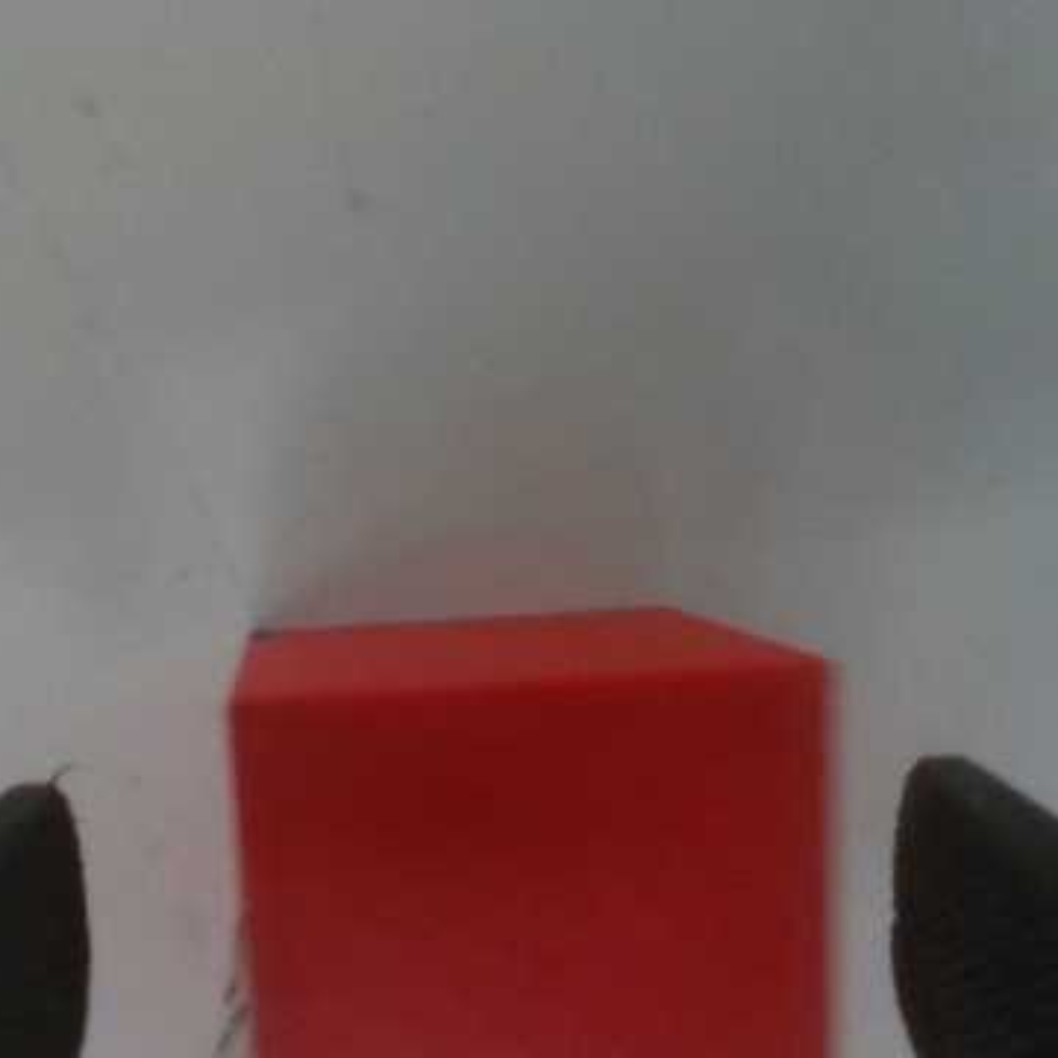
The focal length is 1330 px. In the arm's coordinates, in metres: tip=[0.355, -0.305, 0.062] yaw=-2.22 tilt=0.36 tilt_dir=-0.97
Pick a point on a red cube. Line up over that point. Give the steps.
Red cube: at (536, 780)
Spot straight below the gripper: (503, 855)
Gap right in the picture ≈ 0.003 m
Gap up in the picture ≈ 0.007 m
Picture right, in the arm's axes = (cos(yaw), sin(yaw)) = (cos(-2.22), sin(-2.22)) = (-0.605, -0.797)
Picture up, in the arm's axes = (-sin(yaw), cos(yaw)) = (0.797, -0.605)
Move = gap right * picture right + gap up * picture up = 0.003 * (-0.605, -0.797) + 0.007 * (0.797, -0.605) = (0.004, -0.007) m
New position = tip + move = (0.355, -0.305) + (0.004, -0.007) = (0.359, -0.312) m
Length of the move = sqrt(0.004^2 + (-0.007)^2) = 0.008 m
Lined up before the move (within 0.02 m)? 0.008 < 0.02, so yes
